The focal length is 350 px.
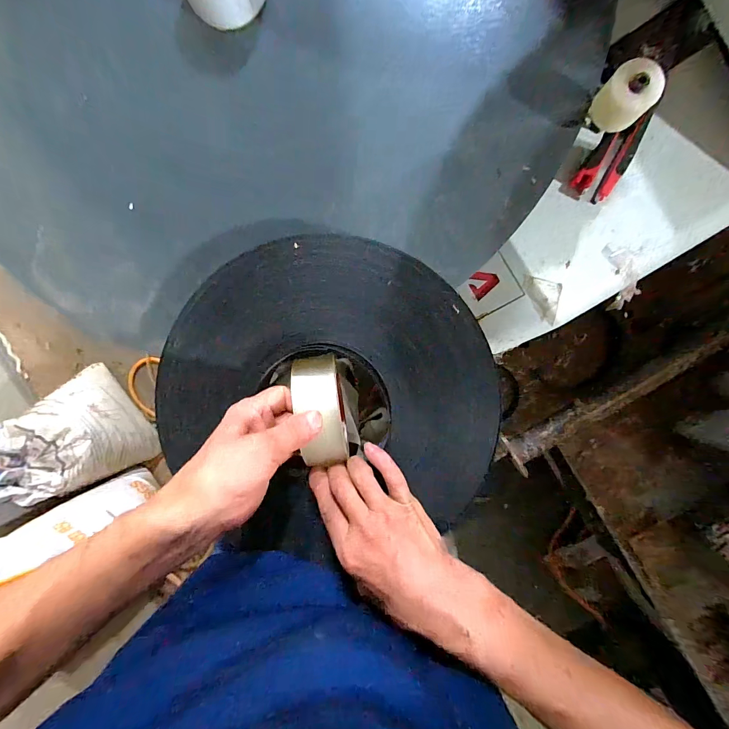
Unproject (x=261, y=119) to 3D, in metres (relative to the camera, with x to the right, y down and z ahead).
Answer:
(-0.106, -0.252, 0.359)

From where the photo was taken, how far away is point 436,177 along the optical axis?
0.348 metres

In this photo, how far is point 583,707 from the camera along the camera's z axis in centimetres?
23.2

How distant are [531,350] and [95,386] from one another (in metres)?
1.432

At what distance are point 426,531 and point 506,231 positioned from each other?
0.956 ft

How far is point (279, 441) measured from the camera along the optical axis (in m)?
0.270

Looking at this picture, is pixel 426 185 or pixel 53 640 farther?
pixel 426 185

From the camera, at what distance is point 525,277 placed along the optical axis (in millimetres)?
392

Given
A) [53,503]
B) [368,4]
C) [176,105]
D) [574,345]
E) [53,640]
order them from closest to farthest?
1. [53,640]
2. [368,4]
3. [176,105]
4. [574,345]
5. [53,503]

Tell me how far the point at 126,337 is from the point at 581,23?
543 millimetres

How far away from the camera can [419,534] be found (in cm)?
29.4

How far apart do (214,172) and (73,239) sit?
17.3 cm

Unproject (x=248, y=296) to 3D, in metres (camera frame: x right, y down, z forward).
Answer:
(-0.113, -0.067, 0.341)

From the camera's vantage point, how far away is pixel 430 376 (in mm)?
335

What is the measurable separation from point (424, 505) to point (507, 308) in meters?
0.247

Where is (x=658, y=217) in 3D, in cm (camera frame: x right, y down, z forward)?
(31.4, -15.7, 37.4)

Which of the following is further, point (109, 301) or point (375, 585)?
point (109, 301)

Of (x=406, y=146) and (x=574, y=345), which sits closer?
(x=406, y=146)

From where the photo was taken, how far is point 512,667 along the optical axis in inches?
9.54

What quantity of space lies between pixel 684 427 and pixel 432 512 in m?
0.585

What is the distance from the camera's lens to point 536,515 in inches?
50.76

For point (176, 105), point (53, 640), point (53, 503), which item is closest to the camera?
point (53, 640)

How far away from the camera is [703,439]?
1.927 ft
